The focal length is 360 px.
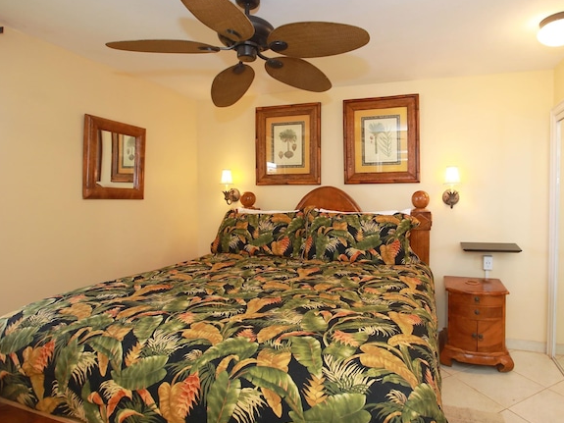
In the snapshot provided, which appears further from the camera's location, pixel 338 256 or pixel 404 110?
pixel 404 110

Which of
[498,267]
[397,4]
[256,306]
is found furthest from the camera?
[498,267]

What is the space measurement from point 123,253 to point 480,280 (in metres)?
2.89

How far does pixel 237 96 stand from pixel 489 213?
7.38ft

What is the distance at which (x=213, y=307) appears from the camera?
152cm

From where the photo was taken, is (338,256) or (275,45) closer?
(275,45)

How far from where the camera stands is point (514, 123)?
292 centimetres

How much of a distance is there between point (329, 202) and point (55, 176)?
2.16 m

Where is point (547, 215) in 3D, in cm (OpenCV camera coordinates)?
(211, 3, 285)

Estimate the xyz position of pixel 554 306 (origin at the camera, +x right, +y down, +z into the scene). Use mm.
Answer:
(2090, 729, 2753)

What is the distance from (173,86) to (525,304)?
361cm

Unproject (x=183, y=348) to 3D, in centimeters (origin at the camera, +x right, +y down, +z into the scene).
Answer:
(-31, 44, 117)

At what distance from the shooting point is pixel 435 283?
3.11 metres

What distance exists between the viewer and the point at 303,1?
1.92m

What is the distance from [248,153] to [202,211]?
813 millimetres

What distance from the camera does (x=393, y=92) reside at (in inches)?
127

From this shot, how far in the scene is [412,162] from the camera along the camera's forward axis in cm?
316

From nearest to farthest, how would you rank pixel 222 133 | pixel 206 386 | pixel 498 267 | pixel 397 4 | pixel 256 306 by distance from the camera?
pixel 206 386 → pixel 256 306 → pixel 397 4 → pixel 498 267 → pixel 222 133

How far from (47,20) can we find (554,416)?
146 inches

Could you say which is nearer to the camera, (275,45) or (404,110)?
(275,45)

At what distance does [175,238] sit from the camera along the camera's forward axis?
3638 millimetres

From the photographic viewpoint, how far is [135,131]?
3124 millimetres

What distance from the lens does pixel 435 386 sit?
1.11 metres
